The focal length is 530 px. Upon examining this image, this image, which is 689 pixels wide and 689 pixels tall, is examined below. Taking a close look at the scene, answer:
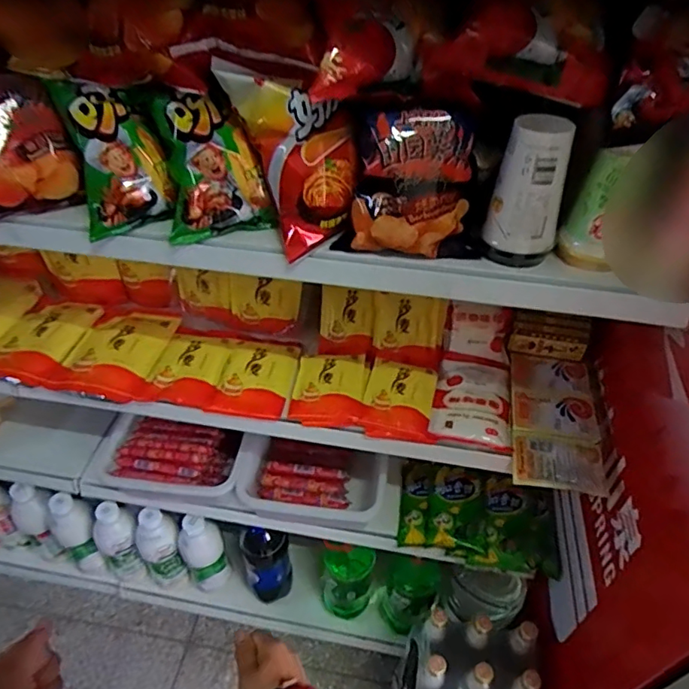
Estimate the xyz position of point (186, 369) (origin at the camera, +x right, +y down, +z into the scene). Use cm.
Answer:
(-25.8, 4.1, 85.9)

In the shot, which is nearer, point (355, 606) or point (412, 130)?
point (412, 130)

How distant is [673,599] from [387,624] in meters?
0.634

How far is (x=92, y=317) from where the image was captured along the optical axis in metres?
0.977

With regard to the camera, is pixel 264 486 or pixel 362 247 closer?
pixel 362 247

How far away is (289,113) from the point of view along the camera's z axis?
0.522m

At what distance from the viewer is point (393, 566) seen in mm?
1224

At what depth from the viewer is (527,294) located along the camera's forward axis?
0.562 metres

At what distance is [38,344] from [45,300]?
0.135 metres

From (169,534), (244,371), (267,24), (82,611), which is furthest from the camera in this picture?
(82,611)

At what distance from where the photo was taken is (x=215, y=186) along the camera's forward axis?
0.585 metres

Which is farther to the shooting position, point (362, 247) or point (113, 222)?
point (113, 222)

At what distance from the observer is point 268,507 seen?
3.060ft

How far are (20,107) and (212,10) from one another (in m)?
0.277

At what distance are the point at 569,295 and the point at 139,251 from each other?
48.2cm

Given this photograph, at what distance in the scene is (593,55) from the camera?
1.535 ft

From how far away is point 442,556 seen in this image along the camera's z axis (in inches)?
37.10

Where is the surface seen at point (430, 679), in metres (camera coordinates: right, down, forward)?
(0.141, 0.551, 0.867)

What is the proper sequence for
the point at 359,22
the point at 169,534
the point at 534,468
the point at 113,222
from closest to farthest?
1. the point at 359,22
2. the point at 113,222
3. the point at 534,468
4. the point at 169,534

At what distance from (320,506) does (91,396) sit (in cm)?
42.0

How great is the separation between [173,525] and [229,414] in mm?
531

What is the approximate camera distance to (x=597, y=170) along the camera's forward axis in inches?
20.02

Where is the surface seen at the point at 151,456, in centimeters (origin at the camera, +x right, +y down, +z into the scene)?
(-37.2, 21.5, 101.7)
